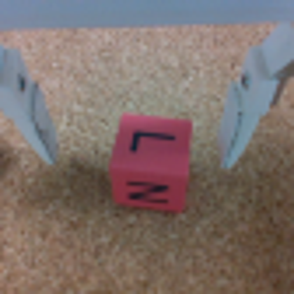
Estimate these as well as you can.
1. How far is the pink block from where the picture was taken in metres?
0.16 m
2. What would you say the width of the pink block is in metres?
0.03 m
